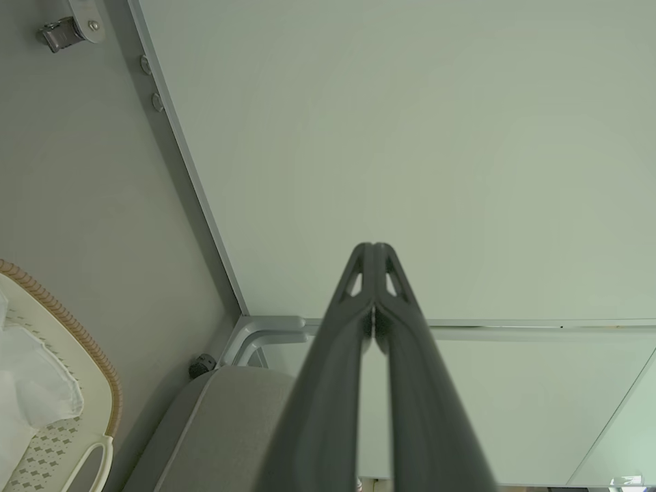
Along the viewing direction, how far away is the surface at 99,161? Answer in inches.
=> 23.4 inches
What is the distance between the camera and the surface at 141,160? Answer in inches.
=> 27.0 inches
What distance separates the surface at 271,29 from the surface at 631,31? Answer in inches.
=> 22.3 inches
Is the surface at 271,29 more than 30 inches from where the picture was taken? Yes or no?
=> no
How far away does the surface at 631,31 sit from the point where this was shot? Answer in inches.
=> 17.0 inches
Is the surface at 50,240 or the surface at 161,116 the nearer one?
=> the surface at 50,240
Please report the distance between the lens and the surface at 68,182. Answer in inches.
=> 21.3 inches
